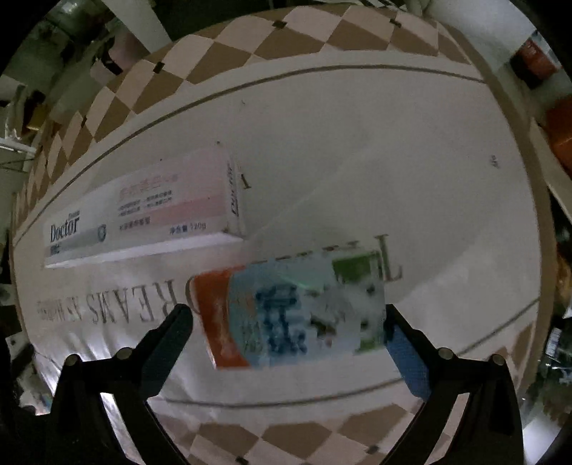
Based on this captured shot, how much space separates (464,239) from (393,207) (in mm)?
63

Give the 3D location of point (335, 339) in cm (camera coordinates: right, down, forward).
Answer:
(2.2, 4.2, 9.0)

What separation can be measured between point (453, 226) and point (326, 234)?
9.1 cm

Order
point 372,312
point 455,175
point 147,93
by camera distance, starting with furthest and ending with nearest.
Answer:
point 147,93 → point 455,175 → point 372,312

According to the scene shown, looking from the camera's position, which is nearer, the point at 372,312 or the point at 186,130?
the point at 372,312

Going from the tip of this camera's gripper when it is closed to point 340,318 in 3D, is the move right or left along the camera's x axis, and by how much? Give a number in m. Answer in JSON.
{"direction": "right", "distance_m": 0.023}

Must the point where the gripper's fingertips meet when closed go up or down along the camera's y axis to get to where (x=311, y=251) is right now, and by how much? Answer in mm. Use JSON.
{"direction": "up", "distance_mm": 32}

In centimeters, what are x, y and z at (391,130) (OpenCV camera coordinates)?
(7.1, -7.5, 12.2)

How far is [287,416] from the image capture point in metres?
0.13

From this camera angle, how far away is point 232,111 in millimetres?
132

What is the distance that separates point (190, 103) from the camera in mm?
135

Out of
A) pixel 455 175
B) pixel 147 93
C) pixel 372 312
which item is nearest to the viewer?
pixel 372 312

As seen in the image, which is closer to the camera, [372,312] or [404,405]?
[372,312]

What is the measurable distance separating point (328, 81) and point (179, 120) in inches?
4.47

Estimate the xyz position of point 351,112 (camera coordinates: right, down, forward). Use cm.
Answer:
(4.4, -8.7, 12.5)

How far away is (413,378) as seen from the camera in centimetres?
6.4

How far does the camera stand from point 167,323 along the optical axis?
8.4 cm

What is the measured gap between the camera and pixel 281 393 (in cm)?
12.7

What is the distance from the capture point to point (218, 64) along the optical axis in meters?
0.13

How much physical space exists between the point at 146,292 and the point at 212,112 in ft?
0.45

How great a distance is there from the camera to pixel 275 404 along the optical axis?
0.13 m

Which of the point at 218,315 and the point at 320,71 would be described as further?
the point at 320,71

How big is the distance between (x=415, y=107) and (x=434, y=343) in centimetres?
17.1

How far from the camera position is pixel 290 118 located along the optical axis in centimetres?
12.8

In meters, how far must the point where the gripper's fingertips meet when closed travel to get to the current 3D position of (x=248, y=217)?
0.06

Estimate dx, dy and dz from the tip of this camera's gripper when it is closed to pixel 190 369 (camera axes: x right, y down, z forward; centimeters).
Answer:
(-7.0, 5.5, 0.3)

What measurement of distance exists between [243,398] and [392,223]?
15.5cm
